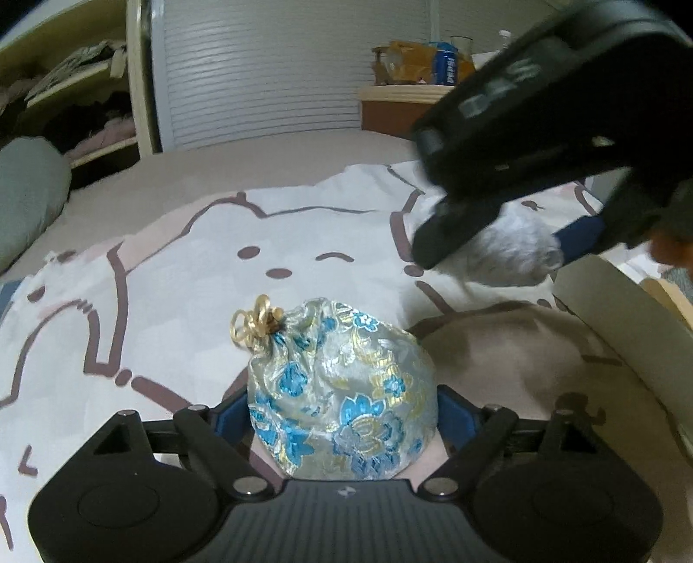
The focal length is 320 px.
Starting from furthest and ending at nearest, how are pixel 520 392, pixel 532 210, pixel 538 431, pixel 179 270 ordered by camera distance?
pixel 532 210
pixel 179 270
pixel 520 392
pixel 538 431

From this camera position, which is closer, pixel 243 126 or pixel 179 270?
pixel 179 270

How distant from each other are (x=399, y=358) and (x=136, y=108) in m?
0.967

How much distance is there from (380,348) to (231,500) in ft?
0.258

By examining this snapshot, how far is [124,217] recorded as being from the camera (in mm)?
399

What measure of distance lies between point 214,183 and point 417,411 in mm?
493

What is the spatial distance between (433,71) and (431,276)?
2.302 ft

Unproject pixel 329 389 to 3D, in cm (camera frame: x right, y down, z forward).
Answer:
(-0.5, 2.7, 11.2)

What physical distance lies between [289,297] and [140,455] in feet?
0.497

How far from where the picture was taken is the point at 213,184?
1.527ft

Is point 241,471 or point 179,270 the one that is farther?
point 179,270

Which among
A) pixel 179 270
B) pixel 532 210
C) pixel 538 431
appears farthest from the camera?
pixel 532 210

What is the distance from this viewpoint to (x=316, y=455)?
104 mm

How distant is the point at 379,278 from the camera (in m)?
0.221

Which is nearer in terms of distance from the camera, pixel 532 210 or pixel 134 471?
pixel 134 471

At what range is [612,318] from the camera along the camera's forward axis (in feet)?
0.499

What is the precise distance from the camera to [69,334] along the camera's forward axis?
19.0 centimetres

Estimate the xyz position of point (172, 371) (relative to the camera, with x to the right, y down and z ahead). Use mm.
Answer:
(-98, 32, 162)

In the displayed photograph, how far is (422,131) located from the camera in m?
0.064

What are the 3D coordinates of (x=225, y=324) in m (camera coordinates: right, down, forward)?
(-0.074, 0.006, 0.191)

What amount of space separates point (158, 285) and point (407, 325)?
0.196 m

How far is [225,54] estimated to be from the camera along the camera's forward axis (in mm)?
653

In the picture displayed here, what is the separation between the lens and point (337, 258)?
243mm
